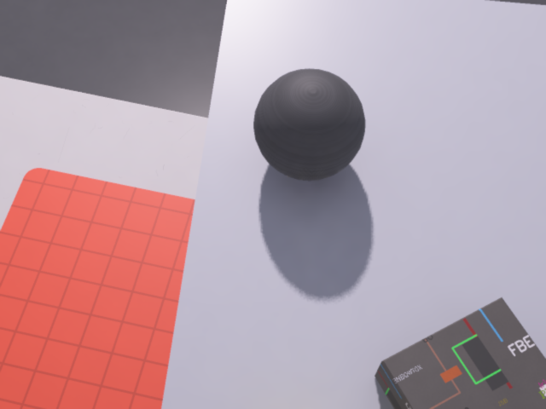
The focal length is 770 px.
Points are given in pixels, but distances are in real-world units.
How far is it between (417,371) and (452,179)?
140mm

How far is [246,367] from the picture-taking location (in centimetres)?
42.3

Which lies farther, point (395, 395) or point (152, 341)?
point (152, 341)

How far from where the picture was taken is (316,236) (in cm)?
46.3

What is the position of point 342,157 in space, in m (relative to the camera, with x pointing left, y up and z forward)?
(-0.040, 0.027, 0.442)

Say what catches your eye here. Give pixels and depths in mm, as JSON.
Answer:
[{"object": "ball", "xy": [309, 124], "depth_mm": 428}]

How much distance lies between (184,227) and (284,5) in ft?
1.001

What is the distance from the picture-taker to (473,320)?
408 millimetres

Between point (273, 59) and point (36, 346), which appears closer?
point (273, 59)

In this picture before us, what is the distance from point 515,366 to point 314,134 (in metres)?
0.163

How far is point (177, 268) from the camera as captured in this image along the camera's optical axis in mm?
764

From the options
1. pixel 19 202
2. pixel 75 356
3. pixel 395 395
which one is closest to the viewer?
pixel 395 395

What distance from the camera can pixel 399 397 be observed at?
39.5cm

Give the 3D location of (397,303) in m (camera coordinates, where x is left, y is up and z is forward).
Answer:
(-0.071, -0.057, 0.443)

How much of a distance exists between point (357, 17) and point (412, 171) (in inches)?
5.13

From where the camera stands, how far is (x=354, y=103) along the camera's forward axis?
44.1 cm

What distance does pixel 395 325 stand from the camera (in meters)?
0.437

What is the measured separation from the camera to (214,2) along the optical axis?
1.824 metres
